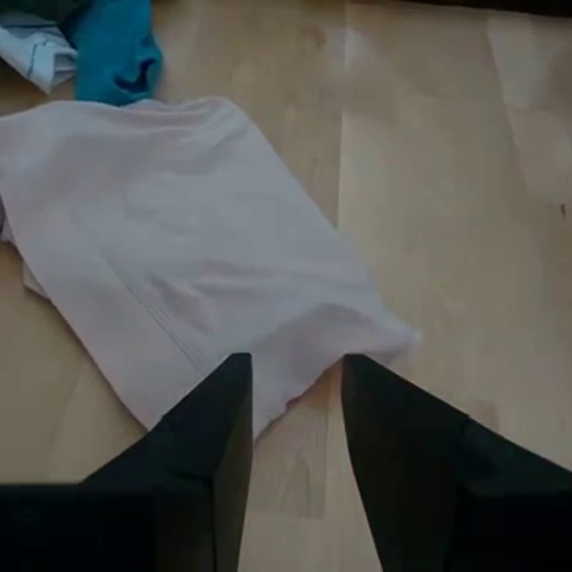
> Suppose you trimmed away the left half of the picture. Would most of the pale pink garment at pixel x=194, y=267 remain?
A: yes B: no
B: no
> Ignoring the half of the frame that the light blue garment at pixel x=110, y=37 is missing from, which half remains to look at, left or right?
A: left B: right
A: left
